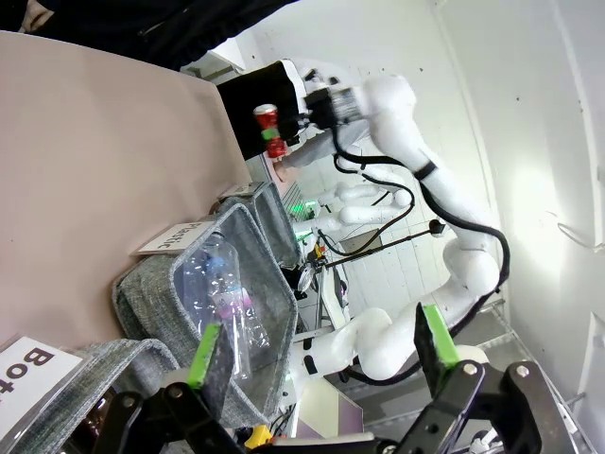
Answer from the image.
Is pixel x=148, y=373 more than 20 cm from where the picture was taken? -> yep
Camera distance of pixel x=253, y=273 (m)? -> Depth: 0.592 m.
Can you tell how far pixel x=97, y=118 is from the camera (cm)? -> Somewhere near 37.1 cm.
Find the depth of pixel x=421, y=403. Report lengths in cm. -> Around 270.0 cm.
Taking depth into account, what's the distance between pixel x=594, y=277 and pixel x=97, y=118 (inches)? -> The distance is about 120.5 in.
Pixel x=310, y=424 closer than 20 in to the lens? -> nope
